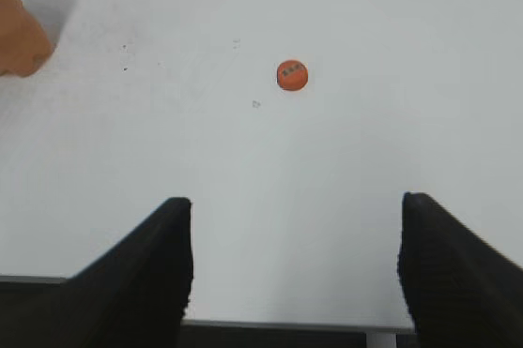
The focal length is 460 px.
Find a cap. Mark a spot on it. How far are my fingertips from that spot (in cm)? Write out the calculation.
Where the fingertips would meet: pixel (298, 232), depth ~ 12.1 cm
Cap: pixel (292, 74), depth ~ 41.3 cm
Ahead = object depth - fingertip depth = 41.3 - 12.1 = 29.2 cm
Right of the fingertips ~ -0.8 cm
Down from the fingertips ~ -8.1 cm
Distance = sqrt(ahead**2 + right**2 + down**2) = sqrt(29.2**2 + (-0.8)**2 + (-8.1)**2) = 30.3 cm
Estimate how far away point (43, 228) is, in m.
0.349
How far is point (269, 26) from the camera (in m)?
0.472
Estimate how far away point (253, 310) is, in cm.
31.4
